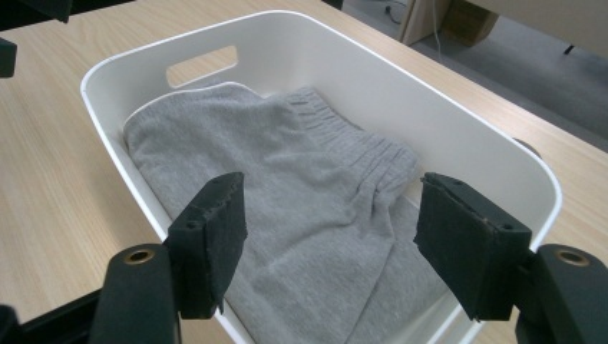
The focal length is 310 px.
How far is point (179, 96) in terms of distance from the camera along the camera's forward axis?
9.37 inches

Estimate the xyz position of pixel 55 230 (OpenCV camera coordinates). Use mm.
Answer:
(-193, 44, 240)

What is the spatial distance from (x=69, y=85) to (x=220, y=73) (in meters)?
0.192

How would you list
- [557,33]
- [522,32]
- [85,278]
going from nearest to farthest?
[85,278], [557,33], [522,32]

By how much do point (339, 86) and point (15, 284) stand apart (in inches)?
11.58

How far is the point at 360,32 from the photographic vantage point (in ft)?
1.554

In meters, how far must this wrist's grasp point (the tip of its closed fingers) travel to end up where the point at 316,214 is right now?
0.126

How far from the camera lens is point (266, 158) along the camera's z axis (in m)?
0.261

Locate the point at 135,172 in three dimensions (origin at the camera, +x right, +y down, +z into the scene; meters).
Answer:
(-0.114, 0.000, 0.212)

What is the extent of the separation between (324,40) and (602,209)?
0.308m

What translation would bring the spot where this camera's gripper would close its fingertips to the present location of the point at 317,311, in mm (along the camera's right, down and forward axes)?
(1, 81, 86)

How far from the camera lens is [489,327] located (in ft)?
0.721

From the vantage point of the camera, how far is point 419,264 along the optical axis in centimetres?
21.1

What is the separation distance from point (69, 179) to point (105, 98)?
0.098 metres

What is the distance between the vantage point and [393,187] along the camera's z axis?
234 mm

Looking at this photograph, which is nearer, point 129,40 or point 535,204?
point 535,204

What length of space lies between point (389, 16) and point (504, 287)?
224.7cm

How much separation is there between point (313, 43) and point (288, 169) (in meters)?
0.128

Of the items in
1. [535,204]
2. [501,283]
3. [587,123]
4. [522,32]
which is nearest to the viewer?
[501,283]

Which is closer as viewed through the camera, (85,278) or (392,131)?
(85,278)

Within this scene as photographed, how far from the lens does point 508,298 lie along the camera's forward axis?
0.234 ft

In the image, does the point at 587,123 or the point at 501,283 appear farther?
the point at 587,123

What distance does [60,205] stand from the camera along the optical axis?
0.833 ft

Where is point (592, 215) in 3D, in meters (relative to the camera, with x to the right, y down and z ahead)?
(0.271, 0.040, 0.288)

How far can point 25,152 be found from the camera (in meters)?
0.285

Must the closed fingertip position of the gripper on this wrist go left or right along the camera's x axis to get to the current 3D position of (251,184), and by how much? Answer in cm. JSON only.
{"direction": "left", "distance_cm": 5.0}

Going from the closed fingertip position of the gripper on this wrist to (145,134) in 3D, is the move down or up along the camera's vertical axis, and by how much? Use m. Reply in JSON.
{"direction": "up", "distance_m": 0.038}
